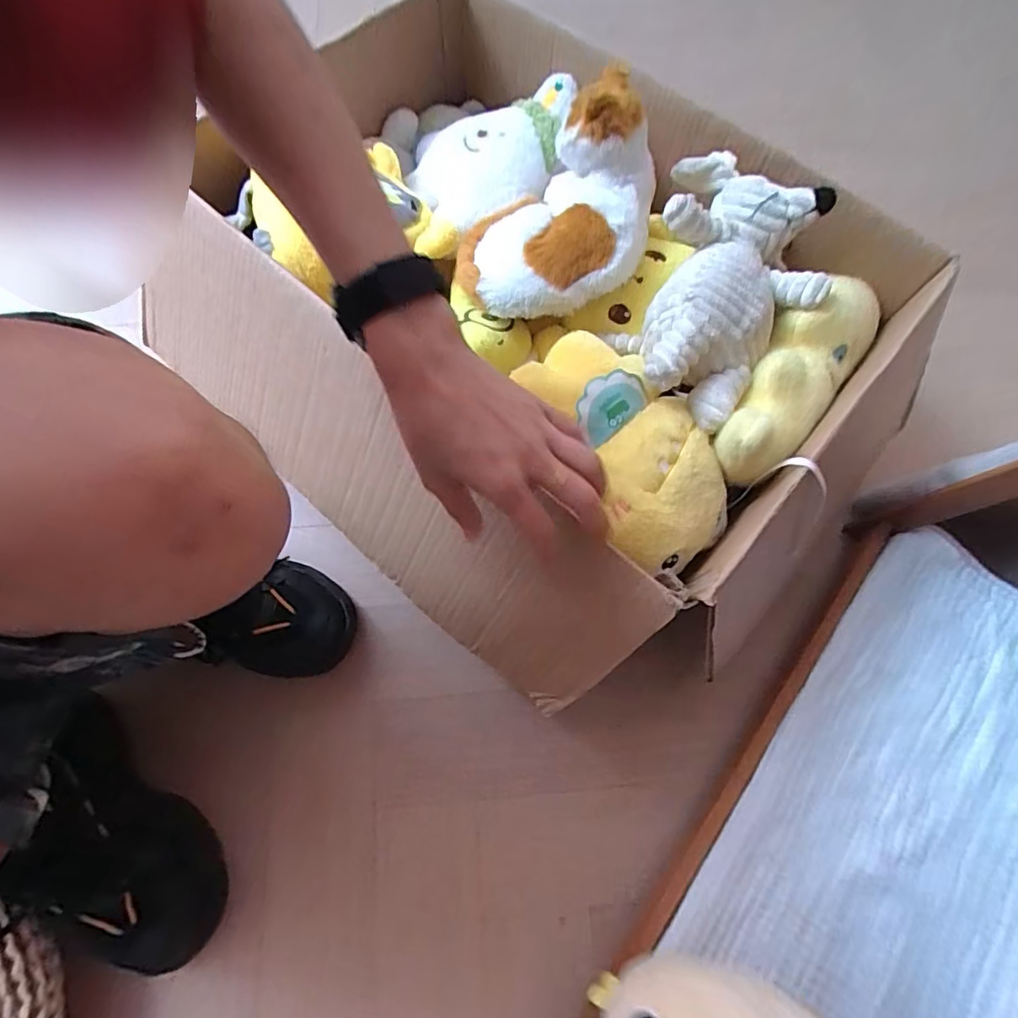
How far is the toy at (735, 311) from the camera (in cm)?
47.1
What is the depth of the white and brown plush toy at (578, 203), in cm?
47.8
